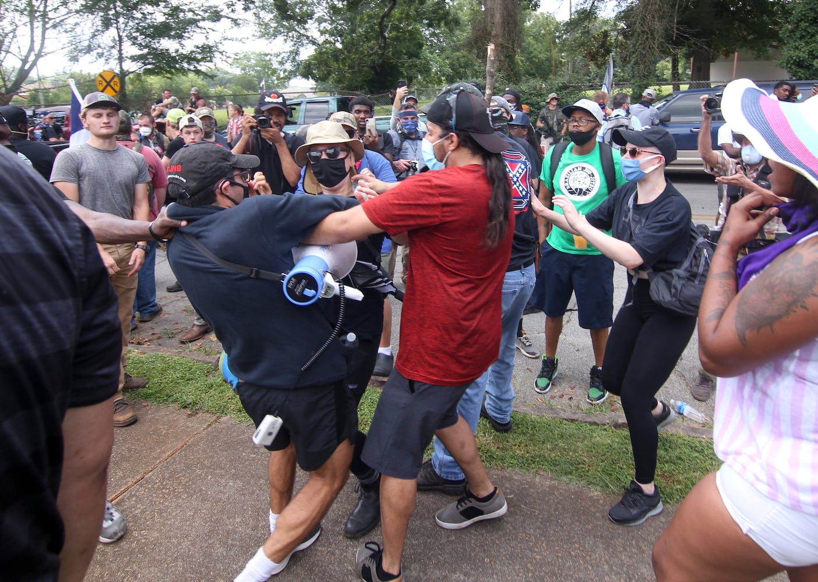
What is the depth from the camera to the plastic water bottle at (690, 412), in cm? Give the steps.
Edge pixels: (669, 402), (707, 420)
True span across the view: about 27.3 cm
Span in the image = sqrt((707 - 669)^2 + (420 - 402)^2) = 42 px
Focal length: about 560 px
Distance = focal length * true span / span in the image = 560 * 27.3 / 42 = 364.0 cm
